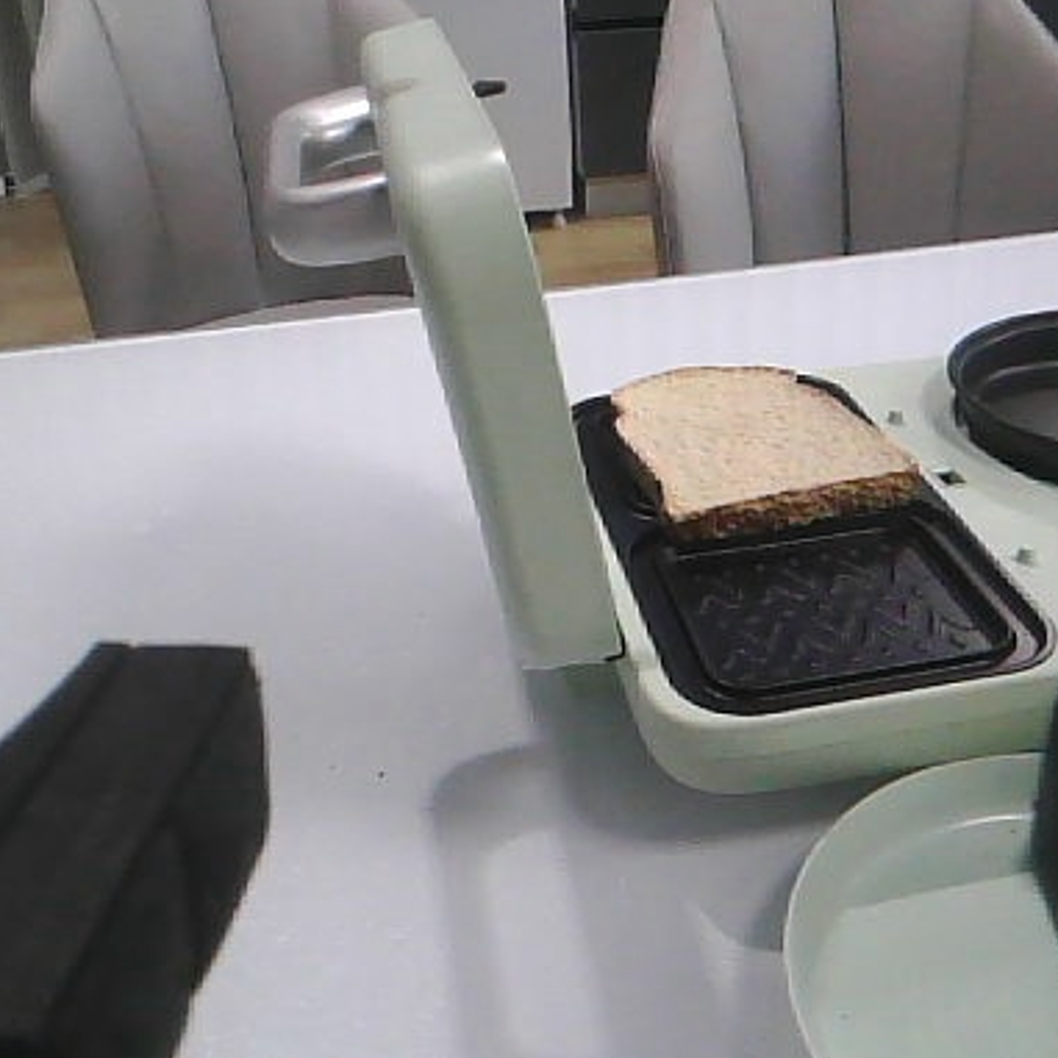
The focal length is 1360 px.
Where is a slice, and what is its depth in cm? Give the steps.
Pixel: (740, 445)
Opposite edges: (634, 464), (872, 424)
Size in the image = √((872 - 634)² + (464 - 424)²) = 241 px
True size ≈ 10.6 cm
Depth = focal length × true size / size in the image = 1360 × 10.6 / 241 = 59.8 cm
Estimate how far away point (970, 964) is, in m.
0.41
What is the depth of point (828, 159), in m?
1.46
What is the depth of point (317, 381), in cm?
81.3
